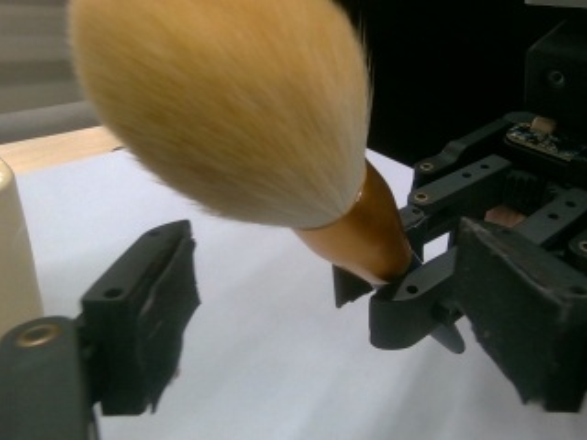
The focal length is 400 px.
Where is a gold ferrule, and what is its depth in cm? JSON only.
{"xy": [360, 242], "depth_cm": 9.3}
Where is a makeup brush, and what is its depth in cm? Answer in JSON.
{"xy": [224, 83], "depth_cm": 5.0}
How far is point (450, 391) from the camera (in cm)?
24.7
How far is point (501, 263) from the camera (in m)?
0.076
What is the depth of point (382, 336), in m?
0.119
